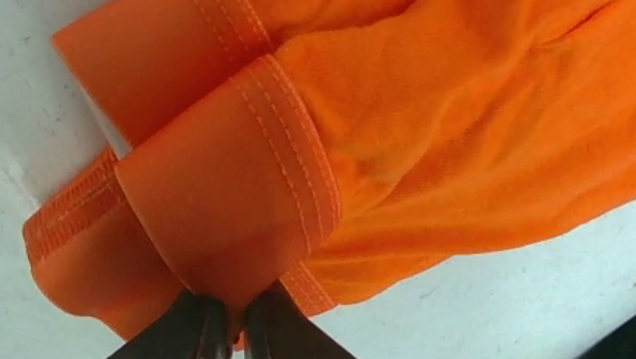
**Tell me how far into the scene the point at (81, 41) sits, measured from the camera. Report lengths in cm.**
approx. 10.3 cm

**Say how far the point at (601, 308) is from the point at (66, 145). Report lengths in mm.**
approx. 192 mm

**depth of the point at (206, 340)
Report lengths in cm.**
approx. 9.7 cm

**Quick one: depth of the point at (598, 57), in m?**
approx. 0.128 m

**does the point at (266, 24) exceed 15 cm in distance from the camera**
no

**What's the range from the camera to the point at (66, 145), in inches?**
approx. 4.8 in

